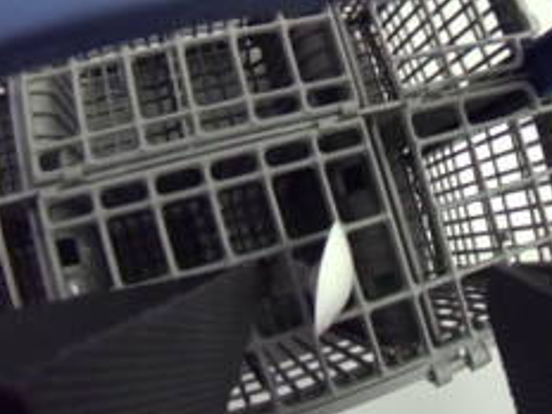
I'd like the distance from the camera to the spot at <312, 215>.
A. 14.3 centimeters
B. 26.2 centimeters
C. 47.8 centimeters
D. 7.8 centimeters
A.
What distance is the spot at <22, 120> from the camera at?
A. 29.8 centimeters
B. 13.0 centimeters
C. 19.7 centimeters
B.
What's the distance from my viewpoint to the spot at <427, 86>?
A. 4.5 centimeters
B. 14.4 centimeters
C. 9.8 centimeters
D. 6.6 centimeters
B.
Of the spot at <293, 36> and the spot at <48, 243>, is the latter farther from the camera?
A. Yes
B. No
B.
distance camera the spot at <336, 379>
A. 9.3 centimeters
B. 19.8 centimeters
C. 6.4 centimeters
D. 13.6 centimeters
D.
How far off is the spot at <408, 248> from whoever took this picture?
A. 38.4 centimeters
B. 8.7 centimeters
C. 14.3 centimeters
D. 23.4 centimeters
C.
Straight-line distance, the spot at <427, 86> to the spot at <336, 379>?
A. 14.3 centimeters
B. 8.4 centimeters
B.
